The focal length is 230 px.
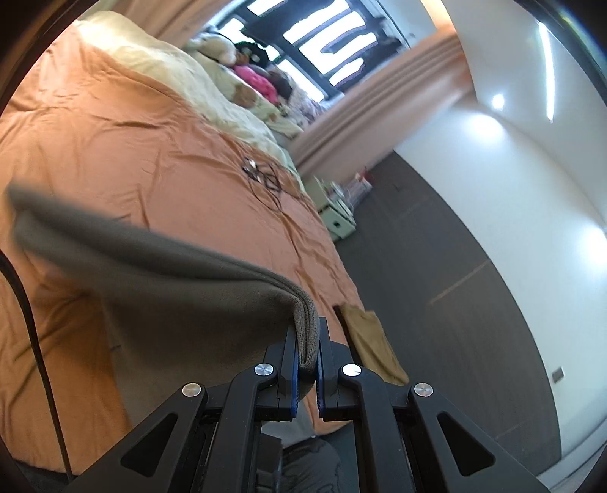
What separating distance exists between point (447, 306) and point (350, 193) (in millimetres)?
1186

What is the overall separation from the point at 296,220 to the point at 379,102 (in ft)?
4.227

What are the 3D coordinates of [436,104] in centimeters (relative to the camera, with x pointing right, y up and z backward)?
(112.9, 135.0, -142.5)

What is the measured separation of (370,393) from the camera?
61 millimetres

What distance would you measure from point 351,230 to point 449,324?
1083mm

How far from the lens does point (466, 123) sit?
141.9cm

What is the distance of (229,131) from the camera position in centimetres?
88.6

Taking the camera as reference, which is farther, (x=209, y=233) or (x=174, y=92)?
(x=174, y=92)

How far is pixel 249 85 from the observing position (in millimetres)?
1203

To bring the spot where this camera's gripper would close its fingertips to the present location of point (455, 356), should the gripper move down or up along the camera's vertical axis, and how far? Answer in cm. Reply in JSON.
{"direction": "down", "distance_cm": 58.3}

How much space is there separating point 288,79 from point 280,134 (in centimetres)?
45.9

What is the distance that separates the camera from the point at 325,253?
0.909 metres

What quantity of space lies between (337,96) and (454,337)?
7.984 ft

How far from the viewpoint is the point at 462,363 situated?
3.751 ft

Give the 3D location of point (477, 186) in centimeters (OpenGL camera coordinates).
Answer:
(129.9, 56.6, -133.2)

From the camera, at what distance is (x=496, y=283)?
44.58 inches

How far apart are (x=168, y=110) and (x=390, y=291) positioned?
1.701 metres

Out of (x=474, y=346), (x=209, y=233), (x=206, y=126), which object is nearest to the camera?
(x=209, y=233)

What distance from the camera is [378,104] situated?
4.575ft

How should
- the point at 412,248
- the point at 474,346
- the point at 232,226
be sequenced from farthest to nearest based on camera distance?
1. the point at 412,248
2. the point at 474,346
3. the point at 232,226

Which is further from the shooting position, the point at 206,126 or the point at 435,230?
the point at 435,230

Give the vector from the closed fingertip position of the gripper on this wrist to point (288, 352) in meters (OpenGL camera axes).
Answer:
(-0.006, 0.000, 0.045)

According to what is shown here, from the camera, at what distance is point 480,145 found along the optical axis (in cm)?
133.1

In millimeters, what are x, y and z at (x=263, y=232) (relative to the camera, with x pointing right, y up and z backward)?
(-122, 85, -674)

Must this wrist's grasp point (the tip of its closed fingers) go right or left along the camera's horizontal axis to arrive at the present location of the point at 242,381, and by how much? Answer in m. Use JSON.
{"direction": "left", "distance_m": 0.020}

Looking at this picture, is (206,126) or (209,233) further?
(206,126)

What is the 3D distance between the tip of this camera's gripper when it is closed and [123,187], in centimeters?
46.8
